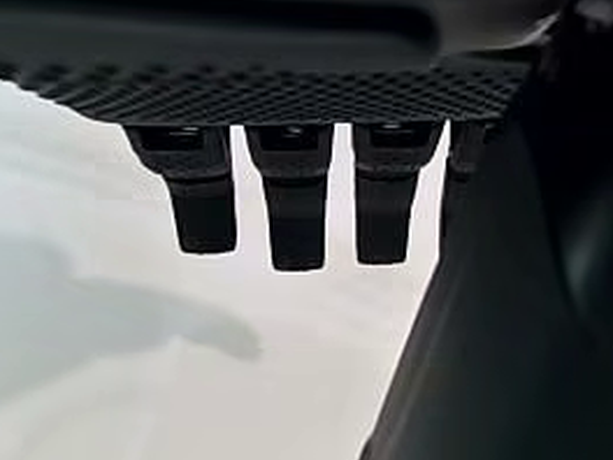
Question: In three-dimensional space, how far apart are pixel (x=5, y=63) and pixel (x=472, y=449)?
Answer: 6.6 centimetres

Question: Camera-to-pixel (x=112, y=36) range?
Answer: 7.0 centimetres

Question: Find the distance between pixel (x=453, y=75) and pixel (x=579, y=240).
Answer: 2.8 centimetres

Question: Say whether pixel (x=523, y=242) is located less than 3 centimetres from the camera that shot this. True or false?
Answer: false

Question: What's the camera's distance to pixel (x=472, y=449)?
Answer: 7.9 centimetres

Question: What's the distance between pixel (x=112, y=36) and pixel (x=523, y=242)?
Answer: 4.8 centimetres

